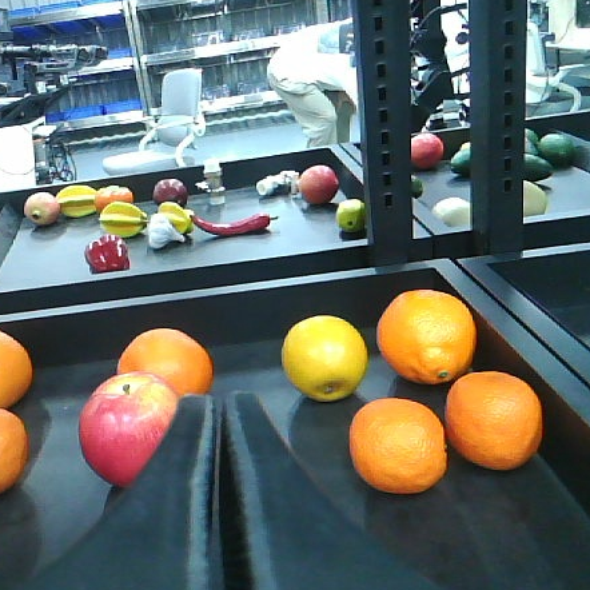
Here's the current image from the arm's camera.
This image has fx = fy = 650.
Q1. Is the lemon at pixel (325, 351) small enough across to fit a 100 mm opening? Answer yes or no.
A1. Yes

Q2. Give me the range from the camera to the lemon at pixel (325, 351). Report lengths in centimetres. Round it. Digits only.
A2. 64

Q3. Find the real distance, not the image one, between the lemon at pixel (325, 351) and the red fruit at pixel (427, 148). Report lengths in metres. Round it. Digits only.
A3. 0.98

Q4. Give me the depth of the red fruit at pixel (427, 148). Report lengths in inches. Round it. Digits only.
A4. 58

